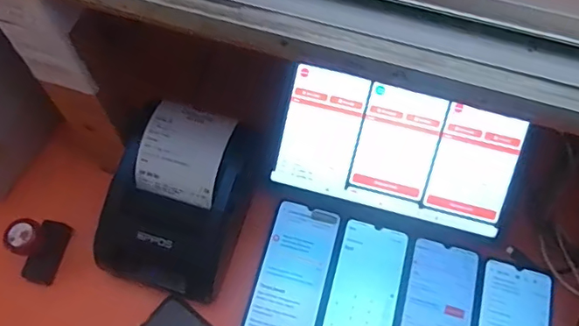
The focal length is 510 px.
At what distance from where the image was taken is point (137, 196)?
0.502m

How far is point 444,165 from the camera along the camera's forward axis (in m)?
0.510

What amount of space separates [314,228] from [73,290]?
0.883ft

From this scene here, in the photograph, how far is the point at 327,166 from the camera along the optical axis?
52.8 centimetres

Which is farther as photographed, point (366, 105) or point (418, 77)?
point (366, 105)

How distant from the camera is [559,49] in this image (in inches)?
11.37

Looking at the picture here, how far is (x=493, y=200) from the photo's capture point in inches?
19.88

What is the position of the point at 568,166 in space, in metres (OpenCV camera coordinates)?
(0.330, 0.005, 0.598)

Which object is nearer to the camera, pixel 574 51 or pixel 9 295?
pixel 574 51

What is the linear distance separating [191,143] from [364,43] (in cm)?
24.4

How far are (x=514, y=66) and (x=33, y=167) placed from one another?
52.9 cm

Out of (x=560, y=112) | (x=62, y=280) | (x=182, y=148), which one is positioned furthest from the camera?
(x=62, y=280)

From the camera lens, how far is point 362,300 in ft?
1.737

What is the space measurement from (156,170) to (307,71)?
179mm

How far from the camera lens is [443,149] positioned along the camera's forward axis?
1.659 ft

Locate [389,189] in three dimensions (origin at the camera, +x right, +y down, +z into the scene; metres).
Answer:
(0.103, 0.028, 0.521)

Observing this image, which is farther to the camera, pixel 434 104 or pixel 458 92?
pixel 434 104

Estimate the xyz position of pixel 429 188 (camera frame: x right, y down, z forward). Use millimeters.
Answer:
(142, 26, 515)

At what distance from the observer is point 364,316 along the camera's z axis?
0.523 metres

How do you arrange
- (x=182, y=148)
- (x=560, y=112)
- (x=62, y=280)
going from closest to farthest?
(x=560, y=112), (x=182, y=148), (x=62, y=280)

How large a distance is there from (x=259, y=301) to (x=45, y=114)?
12.70 inches

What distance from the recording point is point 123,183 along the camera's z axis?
49.7cm

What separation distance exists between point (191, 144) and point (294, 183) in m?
0.117
